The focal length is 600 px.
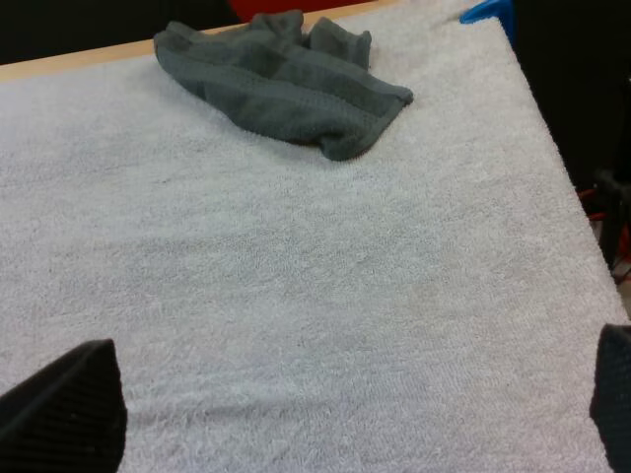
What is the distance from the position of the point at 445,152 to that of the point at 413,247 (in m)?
0.102

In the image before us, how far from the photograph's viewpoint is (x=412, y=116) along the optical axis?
51.2 centimetres

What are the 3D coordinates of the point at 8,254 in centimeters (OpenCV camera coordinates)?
(-24.7, 0.7, 47.6)

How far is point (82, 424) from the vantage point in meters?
0.085

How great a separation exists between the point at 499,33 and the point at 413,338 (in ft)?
1.128

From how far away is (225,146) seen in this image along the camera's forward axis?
52.6cm

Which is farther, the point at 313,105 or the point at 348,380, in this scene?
the point at 313,105

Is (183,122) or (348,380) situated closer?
(348,380)

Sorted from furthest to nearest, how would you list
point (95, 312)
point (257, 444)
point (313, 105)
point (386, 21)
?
point (386, 21) → point (313, 105) → point (95, 312) → point (257, 444)

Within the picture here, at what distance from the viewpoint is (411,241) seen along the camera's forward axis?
16.50 inches

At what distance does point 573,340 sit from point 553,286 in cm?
4.0

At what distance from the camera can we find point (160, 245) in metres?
0.456

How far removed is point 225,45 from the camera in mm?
573

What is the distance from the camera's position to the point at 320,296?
400 mm

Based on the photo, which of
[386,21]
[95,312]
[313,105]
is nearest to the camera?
[95,312]

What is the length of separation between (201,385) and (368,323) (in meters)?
0.109

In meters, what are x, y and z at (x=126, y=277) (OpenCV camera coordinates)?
(-0.143, 0.023, 0.440)

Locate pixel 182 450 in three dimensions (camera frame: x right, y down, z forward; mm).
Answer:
(-79, 116, 341)

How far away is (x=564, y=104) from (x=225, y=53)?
0.535 m

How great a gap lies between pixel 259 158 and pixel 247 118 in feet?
0.158

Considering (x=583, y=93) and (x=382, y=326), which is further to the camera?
(x=583, y=93)

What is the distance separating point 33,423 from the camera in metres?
0.074

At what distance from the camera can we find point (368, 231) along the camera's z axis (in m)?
0.432
